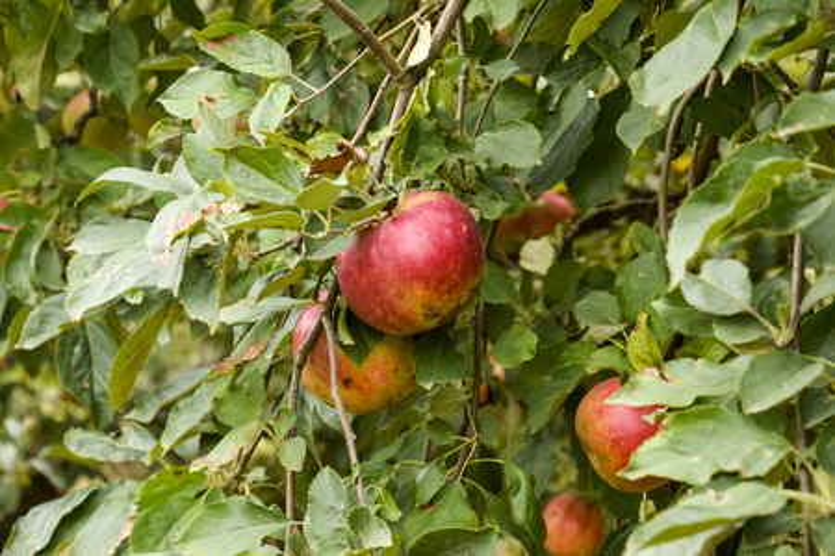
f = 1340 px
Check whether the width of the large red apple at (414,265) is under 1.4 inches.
no
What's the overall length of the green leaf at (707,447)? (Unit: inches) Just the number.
2.8
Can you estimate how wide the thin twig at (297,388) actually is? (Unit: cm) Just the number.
0.6
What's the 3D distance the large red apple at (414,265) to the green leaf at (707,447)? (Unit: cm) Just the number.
20.4
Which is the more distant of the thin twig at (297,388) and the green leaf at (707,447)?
thin twig
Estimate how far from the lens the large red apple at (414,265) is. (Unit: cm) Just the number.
74.4
